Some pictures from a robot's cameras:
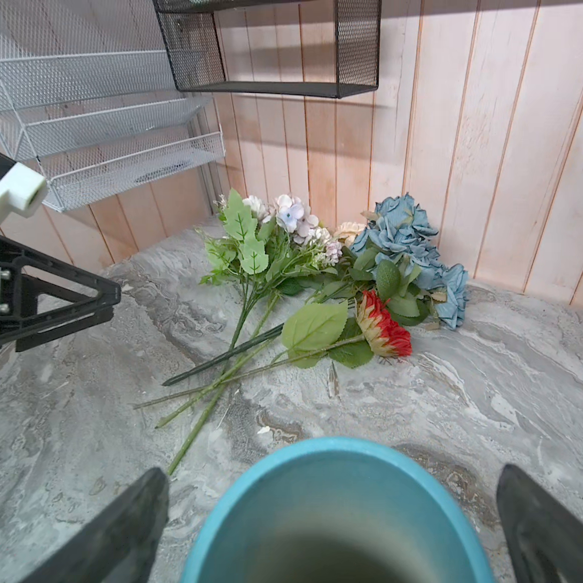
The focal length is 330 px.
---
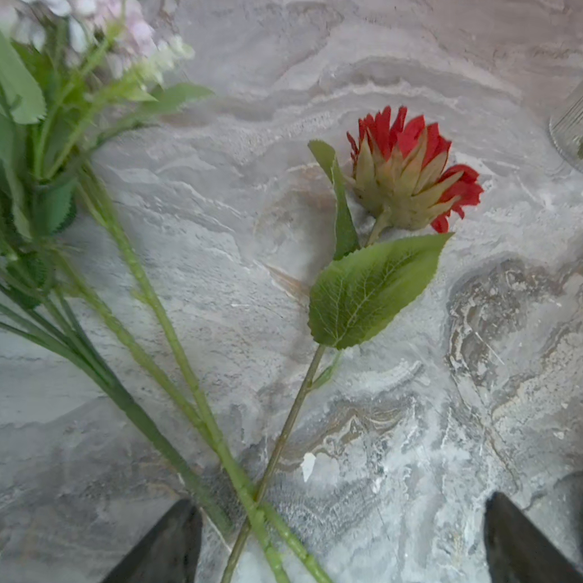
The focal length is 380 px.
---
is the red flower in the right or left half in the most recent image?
right
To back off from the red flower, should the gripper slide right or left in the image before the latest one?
left
